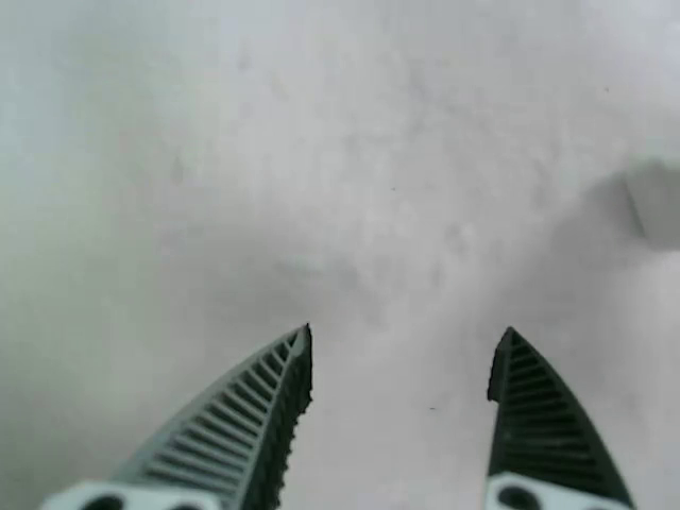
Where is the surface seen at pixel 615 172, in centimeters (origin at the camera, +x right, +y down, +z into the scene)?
(8.6, -2.7, 15.1)

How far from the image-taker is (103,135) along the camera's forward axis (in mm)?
169

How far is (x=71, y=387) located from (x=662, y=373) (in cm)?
19.1

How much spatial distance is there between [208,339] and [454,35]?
13.0 cm

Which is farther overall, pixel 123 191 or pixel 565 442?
pixel 123 191

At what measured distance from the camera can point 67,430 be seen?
6.46 inches

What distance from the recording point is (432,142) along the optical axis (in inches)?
6.26

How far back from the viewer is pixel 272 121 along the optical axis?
16.5cm

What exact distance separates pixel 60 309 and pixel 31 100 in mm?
75

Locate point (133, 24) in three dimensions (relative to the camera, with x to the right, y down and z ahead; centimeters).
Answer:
(-7.4, -8.3, 17.1)

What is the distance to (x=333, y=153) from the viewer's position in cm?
16.3

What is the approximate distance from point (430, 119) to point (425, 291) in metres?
0.057

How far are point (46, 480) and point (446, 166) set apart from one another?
0.567 ft

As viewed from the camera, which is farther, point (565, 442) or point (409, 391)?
point (409, 391)

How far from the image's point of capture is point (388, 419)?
158 millimetres

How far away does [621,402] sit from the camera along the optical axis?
148 millimetres

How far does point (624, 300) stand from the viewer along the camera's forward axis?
0.149m

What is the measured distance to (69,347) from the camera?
0.166m

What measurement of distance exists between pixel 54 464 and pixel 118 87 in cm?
13.2

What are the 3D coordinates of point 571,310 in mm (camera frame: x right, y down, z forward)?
(72, 17, 151)
